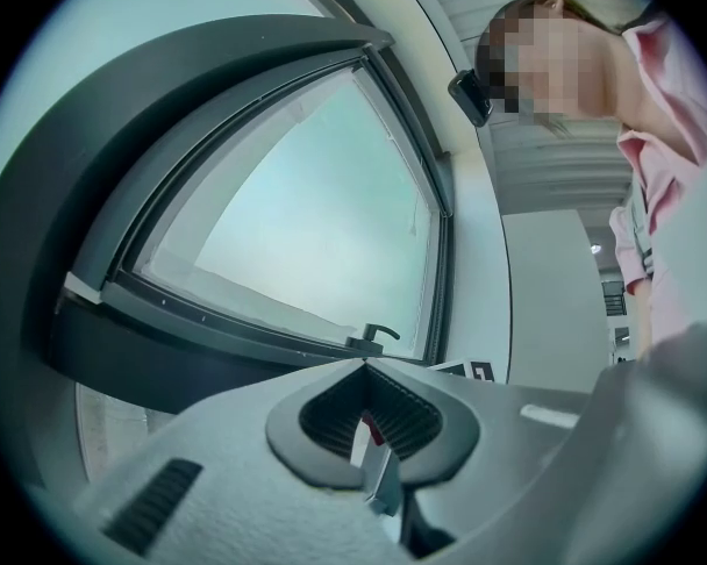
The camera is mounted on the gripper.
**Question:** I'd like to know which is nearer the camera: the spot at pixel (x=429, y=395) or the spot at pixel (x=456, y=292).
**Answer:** The spot at pixel (x=429, y=395).

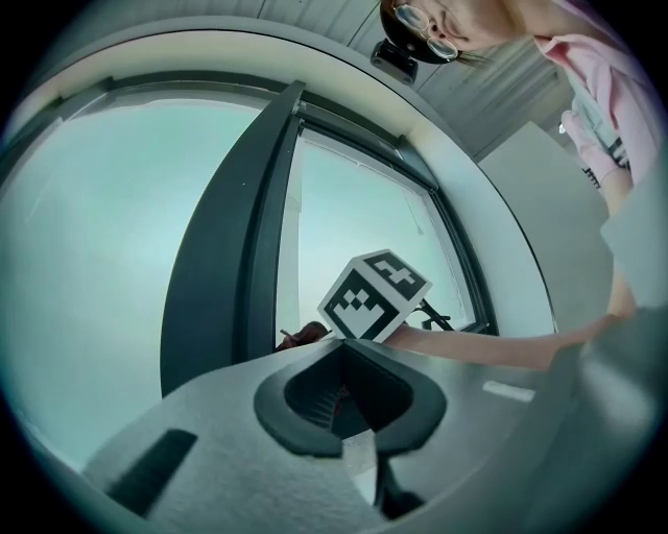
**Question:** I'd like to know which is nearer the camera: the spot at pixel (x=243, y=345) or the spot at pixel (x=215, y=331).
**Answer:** The spot at pixel (x=215, y=331).

